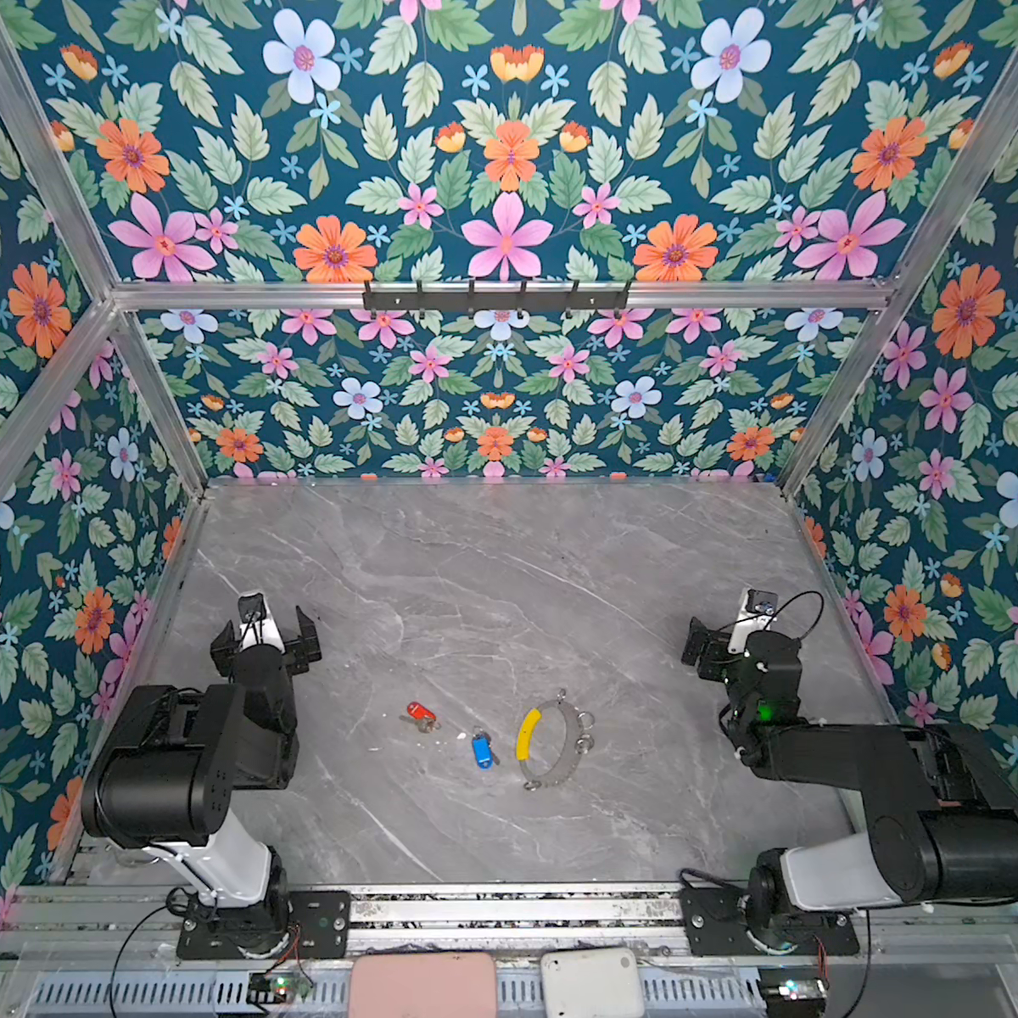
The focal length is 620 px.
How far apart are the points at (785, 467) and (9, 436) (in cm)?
128.4
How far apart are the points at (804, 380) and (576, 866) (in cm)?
88.4
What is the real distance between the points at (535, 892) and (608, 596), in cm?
47.8
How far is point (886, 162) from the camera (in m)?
0.82
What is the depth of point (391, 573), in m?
1.10
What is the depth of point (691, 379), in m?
1.10
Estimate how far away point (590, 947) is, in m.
0.74
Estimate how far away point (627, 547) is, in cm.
113.8
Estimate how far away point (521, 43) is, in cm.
71.3
